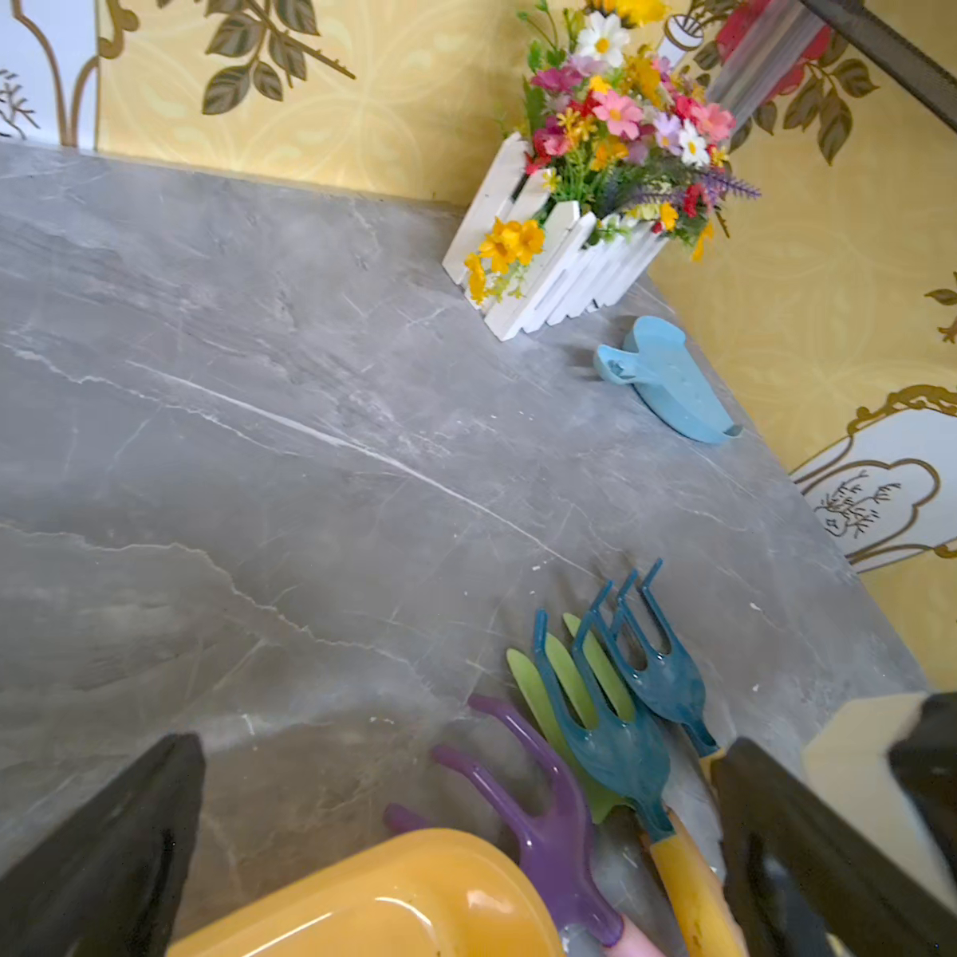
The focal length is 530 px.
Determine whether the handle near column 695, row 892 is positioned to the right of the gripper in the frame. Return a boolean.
True

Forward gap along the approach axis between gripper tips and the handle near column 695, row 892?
Approx. 7.6 cm.

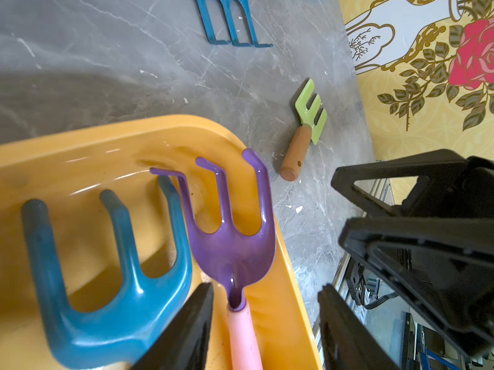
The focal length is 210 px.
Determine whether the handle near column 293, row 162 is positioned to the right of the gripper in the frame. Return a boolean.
True

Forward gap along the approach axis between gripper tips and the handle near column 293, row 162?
Approx. 16.0 cm.

